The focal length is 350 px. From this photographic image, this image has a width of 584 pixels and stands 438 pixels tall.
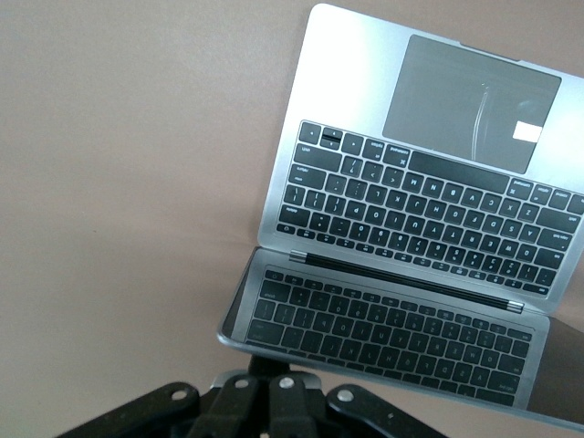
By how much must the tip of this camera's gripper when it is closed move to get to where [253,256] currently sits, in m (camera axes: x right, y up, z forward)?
(-0.027, 0.032, 0.152)

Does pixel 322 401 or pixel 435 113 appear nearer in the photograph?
pixel 322 401

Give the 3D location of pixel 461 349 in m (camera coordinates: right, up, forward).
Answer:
(0.120, -0.092, 0.254)

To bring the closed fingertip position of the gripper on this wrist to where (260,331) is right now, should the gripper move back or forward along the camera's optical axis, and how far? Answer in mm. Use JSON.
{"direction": "forward", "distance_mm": 48}

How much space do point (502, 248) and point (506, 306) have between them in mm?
60

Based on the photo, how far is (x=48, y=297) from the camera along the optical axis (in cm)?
34.4

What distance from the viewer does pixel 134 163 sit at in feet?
1.034

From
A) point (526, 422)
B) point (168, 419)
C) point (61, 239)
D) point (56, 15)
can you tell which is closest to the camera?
point (168, 419)

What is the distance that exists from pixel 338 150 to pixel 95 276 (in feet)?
0.855

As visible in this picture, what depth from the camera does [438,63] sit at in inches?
11.50

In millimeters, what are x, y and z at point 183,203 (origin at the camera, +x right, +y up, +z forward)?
(-102, 18, 324)

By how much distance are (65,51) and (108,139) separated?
0.076 metres

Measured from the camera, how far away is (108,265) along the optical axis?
337mm

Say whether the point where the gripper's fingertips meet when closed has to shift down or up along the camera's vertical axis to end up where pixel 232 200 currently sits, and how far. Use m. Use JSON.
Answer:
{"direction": "up", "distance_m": 0.083}

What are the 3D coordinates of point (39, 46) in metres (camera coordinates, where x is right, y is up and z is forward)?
(-0.212, 0.147, 0.292)

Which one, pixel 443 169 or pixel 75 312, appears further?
pixel 75 312

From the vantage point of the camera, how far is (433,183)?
0.315 m

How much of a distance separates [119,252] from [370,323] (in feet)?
0.784

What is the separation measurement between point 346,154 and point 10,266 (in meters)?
0.335

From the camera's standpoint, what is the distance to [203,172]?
318mm

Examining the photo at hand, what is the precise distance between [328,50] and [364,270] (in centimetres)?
19.6

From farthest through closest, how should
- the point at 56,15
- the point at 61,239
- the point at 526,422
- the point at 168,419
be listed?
the point at 526,422 > the point at 61,239 > the point at 56,15 > the point at 168,419

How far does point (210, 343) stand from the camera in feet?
1.172

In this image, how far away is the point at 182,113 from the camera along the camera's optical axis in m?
0.306

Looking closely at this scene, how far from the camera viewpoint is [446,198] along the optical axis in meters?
0.319

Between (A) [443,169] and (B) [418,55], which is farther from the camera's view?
(A) [443,169]

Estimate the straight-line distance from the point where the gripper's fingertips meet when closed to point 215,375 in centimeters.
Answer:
23.4
